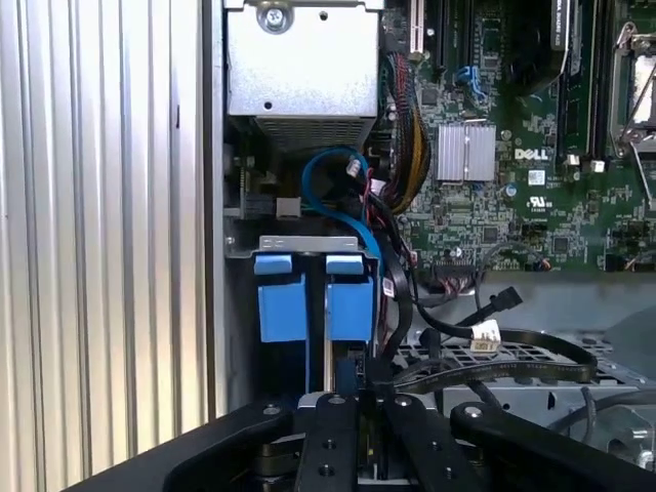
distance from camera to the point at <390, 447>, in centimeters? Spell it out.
Eleven centimetres
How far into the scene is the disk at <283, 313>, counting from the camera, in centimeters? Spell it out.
Eighteen centimetres
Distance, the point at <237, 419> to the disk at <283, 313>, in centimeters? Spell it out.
Eight centimetres
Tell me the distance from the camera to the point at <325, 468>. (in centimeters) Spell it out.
Eight centimetres
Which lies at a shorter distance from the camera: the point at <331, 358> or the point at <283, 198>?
The point at <331, 358>
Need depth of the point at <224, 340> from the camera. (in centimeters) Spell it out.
Eighteen centimetres
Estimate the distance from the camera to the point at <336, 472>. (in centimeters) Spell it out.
Eight centimetres
